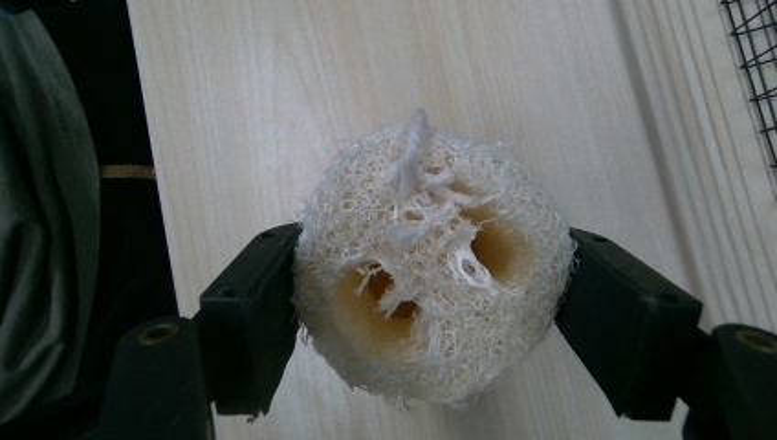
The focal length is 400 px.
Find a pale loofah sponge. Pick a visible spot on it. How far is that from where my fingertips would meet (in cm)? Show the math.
Where the fingertips would meet: at (419, 243), depth ≈ 11.2 cm
Pale loofah sponge: at (435, 248), depth ≈ 7.1 cm
Forward = object depth - fingertip depth = 7.1 - 11.2 = -4.1 cm
Right of the fingertips ≈ 0.0 cm
Down from the fingertips ≈ -0.1 cm
Total distance = √(forward² + right² + down²) = √((-4.1)² + 0.0² + (-0.1)²) = 4.1 cm
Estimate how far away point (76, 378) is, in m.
0.265
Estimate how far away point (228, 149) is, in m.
0.179
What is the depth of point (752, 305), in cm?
14.7
